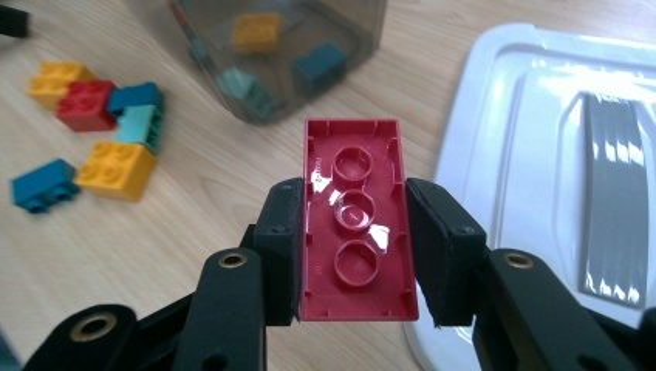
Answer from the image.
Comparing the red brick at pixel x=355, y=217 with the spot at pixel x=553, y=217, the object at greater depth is the spot at pixel x=553, y=217.
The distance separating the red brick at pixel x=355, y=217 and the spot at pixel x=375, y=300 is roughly 2.5 cm.
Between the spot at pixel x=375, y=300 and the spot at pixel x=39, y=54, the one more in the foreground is the spot at pixel x=375, y=300.
